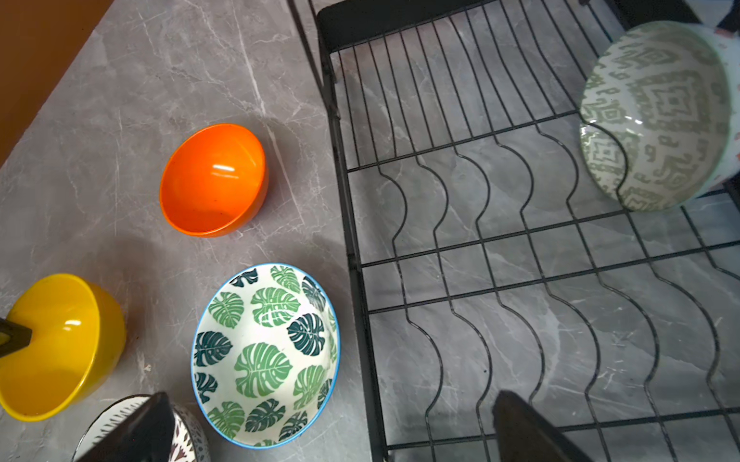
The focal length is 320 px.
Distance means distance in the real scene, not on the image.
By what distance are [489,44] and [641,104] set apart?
0.149 meters

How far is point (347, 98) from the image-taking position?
0.361 meters

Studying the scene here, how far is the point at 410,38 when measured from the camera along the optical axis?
37.7 centimetres

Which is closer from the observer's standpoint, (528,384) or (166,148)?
(528,384)

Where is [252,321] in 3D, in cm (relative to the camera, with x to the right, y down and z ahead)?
(-10.8, 7.7, 28.5)

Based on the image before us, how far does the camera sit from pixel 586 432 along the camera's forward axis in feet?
0.813

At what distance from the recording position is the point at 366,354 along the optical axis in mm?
230

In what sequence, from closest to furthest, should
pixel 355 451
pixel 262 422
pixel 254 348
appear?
pixel 262 422, pixel 355 451, pixel 254 348

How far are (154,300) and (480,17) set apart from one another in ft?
1.506

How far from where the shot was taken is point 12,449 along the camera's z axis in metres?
0.291

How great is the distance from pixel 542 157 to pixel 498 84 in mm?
85

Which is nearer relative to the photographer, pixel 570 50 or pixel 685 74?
pixel 685 74

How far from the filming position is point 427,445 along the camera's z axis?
243 millimetres

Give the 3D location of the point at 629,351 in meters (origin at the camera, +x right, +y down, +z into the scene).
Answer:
(0.186, 0.082, 0.260)

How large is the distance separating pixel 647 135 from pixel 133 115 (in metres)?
0.569

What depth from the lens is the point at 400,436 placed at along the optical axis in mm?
260

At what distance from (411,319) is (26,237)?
49.5cm

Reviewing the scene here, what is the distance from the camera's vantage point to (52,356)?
0.274 metres

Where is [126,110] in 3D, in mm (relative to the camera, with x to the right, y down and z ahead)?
(-345, -159, 418)

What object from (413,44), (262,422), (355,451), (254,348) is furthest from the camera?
(413,44)

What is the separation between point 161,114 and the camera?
40.5 centimetres
